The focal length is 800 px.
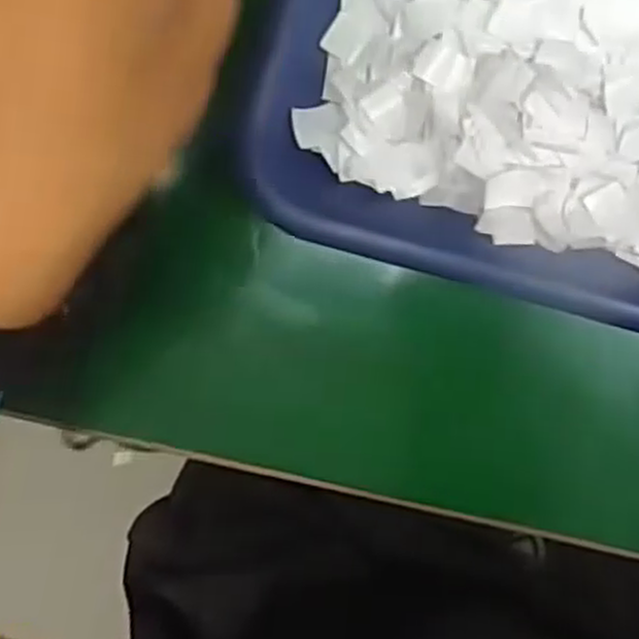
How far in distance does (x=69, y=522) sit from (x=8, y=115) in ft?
1.54

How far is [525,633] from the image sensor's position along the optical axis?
36.0 cm

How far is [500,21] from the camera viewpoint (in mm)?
272

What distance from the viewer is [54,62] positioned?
0.592 feet

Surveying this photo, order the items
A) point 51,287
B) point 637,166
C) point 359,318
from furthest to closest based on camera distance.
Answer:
point 359,318 → point 637,166 → point 51,287

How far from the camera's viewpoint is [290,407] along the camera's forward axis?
587 millimetres

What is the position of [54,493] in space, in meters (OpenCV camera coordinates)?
(-0.168, 0.107, 0.607)

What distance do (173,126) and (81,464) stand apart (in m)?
0.45

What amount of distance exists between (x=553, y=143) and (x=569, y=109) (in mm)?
14

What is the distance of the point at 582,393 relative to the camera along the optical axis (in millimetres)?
553

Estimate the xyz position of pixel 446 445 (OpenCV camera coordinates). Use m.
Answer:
(0.093, 0.087, 0.589)

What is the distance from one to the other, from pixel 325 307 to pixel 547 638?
0.28 m

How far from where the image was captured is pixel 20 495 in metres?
0.59

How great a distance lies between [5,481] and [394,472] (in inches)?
9.76

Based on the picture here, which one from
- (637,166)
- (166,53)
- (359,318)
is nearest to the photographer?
(166,53)

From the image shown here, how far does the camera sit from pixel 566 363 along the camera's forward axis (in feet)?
1.83

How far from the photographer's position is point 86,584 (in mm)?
612

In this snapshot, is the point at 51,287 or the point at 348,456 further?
the point at 348,456

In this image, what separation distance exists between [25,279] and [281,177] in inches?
4.07

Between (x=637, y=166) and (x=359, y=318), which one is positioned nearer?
(x=637, y=166)

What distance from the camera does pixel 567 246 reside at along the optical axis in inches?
11.07

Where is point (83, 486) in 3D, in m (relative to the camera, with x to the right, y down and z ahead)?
(-0.152, 0.106, 0.615)

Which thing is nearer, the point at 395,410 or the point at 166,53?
the point at 166,53
